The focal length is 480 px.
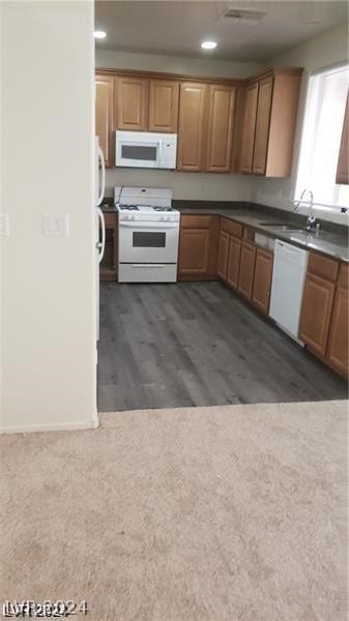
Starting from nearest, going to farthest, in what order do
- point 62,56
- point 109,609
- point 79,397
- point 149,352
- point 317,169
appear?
point 109,609 < point 62,56 < point 79,397 < point 149,352 < point 317,169

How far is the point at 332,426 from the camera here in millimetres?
2904

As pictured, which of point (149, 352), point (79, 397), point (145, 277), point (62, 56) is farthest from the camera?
point (145, 277)

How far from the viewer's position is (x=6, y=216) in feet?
7.72

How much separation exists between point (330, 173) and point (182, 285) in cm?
221

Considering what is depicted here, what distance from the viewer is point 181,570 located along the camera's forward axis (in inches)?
71.8

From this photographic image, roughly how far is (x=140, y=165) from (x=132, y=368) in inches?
130

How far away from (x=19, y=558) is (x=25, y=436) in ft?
2.81

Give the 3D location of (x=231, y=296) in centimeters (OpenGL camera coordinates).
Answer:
(67, 16, -569)

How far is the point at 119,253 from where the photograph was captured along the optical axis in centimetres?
584

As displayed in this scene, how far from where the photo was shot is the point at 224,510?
2.15m

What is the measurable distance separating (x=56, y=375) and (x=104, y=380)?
0.75m

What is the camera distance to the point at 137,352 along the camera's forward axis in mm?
3859

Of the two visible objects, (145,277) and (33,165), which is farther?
(145,277)

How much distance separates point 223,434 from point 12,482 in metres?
1.15

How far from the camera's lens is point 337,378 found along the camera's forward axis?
11.8 feet

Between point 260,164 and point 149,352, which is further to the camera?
point 260,164

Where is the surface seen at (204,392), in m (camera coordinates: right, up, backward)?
(0.20, -0.55, -3.25)

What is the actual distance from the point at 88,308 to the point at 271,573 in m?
1.49

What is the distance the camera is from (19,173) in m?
2.31

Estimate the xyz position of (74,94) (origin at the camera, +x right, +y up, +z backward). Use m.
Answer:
(-0.47, 1.02, -2.27)

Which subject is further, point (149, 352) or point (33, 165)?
point (149, 352)

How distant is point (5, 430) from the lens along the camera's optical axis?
264 centimetres
